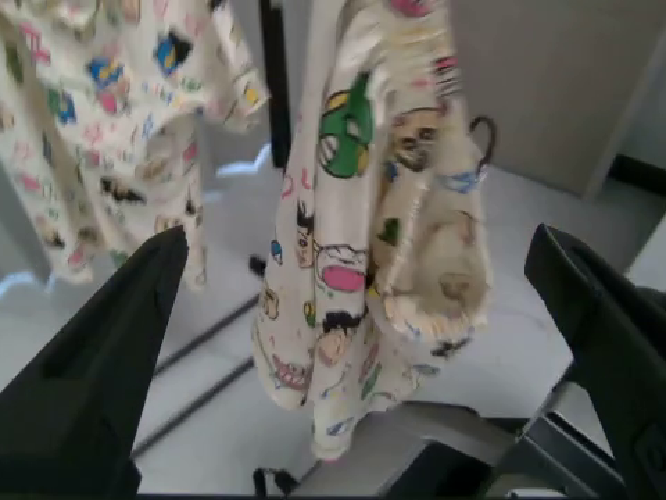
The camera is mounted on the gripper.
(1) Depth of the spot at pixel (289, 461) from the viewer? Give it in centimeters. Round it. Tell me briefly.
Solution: From the viewpoint of this photo, the spot at pixel (289, 461) is 92 cm away.
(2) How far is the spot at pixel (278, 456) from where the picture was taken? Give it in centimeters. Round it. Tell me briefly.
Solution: The spot at pixel (278, 456) lies at roughly 93 cm from the camera.
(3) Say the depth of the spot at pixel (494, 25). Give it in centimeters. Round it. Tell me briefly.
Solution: The estimated depth of the spot at pixel (494, 25) from the camera is 150 cm.
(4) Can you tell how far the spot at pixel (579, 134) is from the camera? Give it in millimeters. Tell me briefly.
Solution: The z-distance from the camera to the spot at pixel (579, 134) is 1497 mm.
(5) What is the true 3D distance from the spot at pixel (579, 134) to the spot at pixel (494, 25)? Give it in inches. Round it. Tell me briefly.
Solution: The spot at pixel (579, 134) and the spot at pixel (494, 25) are 18 in apart.
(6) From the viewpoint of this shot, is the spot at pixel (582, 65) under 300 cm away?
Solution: Yes.
